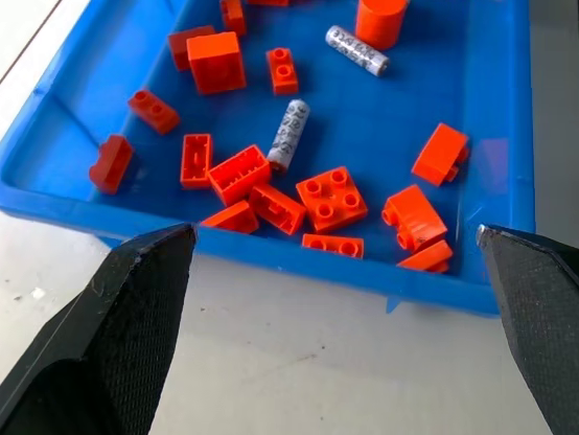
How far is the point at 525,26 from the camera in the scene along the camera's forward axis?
20.7 centimetres

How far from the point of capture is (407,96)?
254 mm

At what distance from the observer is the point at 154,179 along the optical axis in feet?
0.769

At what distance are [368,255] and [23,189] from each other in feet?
0.528

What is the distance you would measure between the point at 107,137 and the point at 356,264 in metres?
0.163

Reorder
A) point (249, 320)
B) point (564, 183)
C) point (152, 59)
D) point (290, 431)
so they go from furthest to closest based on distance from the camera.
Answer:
point (152, 59) → point (564, 183) → point (249, 320) → point (290, 431)

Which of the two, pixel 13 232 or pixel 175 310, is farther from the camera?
pixel 13 232

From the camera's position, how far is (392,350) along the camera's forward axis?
0.200 meters

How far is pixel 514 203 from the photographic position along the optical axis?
6.54 inches

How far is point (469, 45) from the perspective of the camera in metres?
0.268

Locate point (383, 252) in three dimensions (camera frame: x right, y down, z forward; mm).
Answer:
(49, 18, 213)

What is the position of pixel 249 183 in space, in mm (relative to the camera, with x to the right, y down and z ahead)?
(-21, -18, 215)

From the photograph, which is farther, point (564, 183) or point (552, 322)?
point (564, 183)

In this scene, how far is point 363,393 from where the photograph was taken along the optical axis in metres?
0.192

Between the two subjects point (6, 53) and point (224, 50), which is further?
point (6, 53)

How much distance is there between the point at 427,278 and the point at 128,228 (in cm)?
12.1

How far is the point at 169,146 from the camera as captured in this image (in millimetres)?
242

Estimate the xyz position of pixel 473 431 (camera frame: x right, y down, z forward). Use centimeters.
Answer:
(8.4, 9.7, 18.4)

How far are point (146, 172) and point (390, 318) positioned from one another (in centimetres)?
15.6

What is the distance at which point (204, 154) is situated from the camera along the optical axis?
22.9 centimetres

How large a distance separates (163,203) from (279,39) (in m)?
0.137

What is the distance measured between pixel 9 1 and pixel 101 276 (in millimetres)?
328

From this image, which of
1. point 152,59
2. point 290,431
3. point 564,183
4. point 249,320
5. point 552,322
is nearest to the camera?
point 552,322
